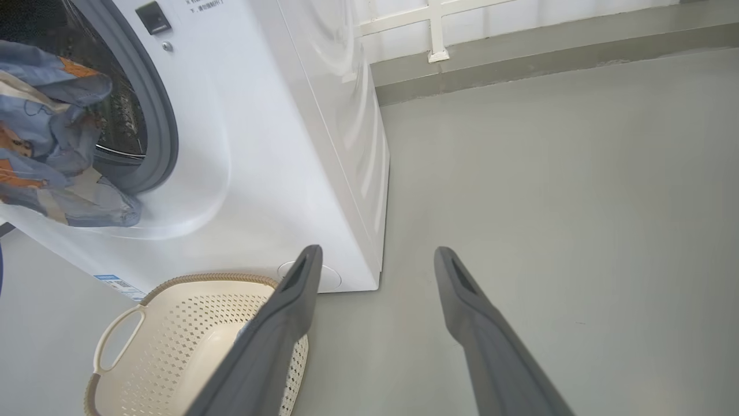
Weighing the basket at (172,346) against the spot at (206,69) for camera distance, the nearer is the spot at (206,69).
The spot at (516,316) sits 426 mm from the camera.
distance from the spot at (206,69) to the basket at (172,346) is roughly 486 mm
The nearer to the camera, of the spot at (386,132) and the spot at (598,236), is the spot at (598,236).
